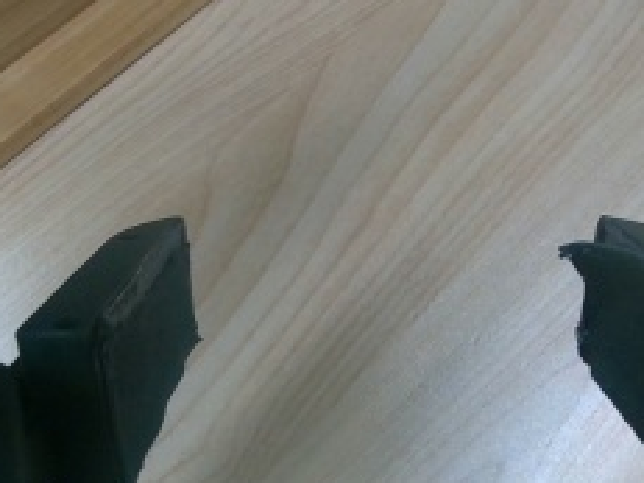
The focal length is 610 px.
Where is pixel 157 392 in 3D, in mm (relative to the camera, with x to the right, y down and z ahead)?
(-24, 22, 89)

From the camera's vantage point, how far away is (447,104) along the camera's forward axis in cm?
21.3

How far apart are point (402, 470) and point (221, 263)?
85 millimetres

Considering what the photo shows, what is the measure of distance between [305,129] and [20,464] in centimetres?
16.3

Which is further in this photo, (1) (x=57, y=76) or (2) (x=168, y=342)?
(1) (x=57, y=76)

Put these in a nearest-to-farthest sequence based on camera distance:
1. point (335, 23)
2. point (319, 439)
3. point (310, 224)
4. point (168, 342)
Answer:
point (168, 342) → point (319, 439) → point (310, 224) → point (335, 23)

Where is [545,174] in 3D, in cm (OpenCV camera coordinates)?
(7.6, -2.3, 20.5)

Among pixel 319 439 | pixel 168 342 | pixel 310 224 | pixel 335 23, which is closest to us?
pixel 168 342

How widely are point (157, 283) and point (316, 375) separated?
0.103 m

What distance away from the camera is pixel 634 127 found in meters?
0.211

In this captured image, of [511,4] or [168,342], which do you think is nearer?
[168,342]

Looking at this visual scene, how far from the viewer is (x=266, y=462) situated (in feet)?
0.581

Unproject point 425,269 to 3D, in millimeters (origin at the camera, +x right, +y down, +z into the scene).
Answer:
(34, 9, 195)

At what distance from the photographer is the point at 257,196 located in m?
0.203

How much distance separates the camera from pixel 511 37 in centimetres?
22.2

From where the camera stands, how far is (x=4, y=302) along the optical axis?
0.629 feet

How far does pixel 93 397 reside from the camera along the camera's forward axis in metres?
0.074

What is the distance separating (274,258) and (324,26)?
3.48 inches

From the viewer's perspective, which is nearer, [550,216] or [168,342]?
[168,342]

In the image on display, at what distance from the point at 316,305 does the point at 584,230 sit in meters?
0.093

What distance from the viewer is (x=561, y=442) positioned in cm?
17.8

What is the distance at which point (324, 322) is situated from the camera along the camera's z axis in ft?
0.622
